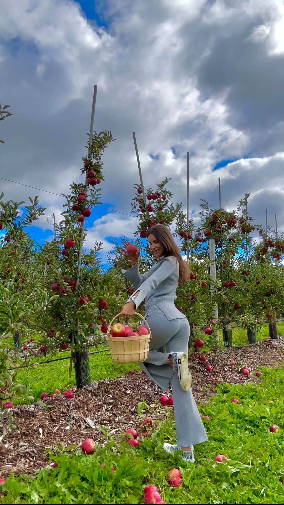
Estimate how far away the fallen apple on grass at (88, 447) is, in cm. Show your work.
Endpoints: (88, 438), (88, 454)
True size ~ 12.4 cm
Size in the image = 454 - 438 = 16 px
Focal length ~ 330 px
Distance from the camera = focal length * true size / size in the image = 330 * 12.4 / 16 = 255.8 cm
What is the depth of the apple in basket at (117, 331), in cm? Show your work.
Endpoints: (110, 330), (125, 330)
True size ~ 9.8 cm
Size in the image = 125 - 110 = 15 px
Distance from the camera = focal length * true size / size in the image = 330 * 9.8 / 15 = 215.6 cm
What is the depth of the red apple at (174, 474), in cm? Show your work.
Endpoints: (167, 476), (181, 476)
True size ~ 9.4 cm
Size in the image = 181 - 167 = 14 px
Distance from the camera = focal length * true size / size in the image = 330 * 9.4 / 14 = 221.6 cm
